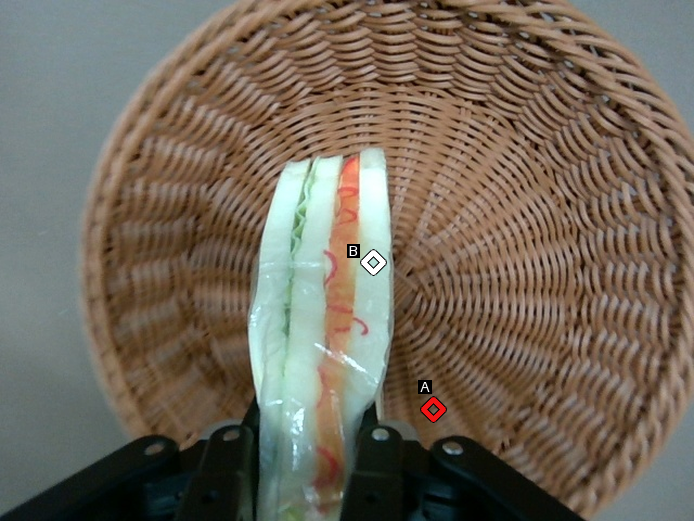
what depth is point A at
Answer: About 9.8 inches
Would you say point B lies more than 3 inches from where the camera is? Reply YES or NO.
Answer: YES
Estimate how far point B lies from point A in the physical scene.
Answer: About 5.3 inches
